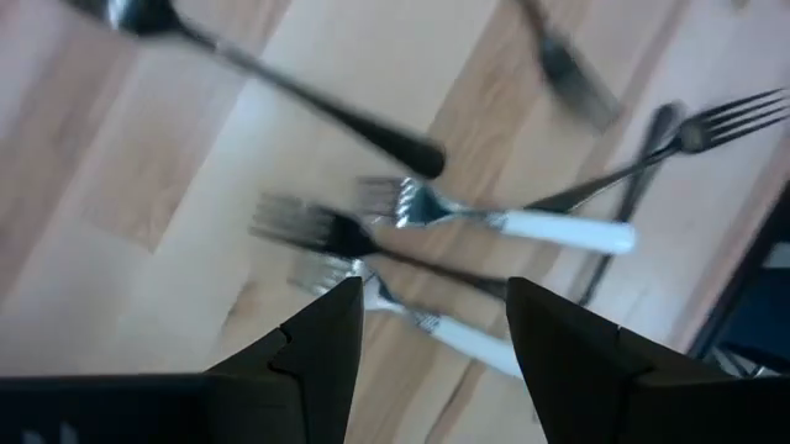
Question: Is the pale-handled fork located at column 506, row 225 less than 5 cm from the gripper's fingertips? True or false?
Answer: False.

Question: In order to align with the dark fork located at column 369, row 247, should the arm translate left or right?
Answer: Left.

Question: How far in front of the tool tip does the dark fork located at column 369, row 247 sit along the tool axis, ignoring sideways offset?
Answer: About 94 mm.

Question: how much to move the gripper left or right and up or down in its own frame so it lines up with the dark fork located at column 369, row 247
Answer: Left by 26 mm, then down by 26 mm.

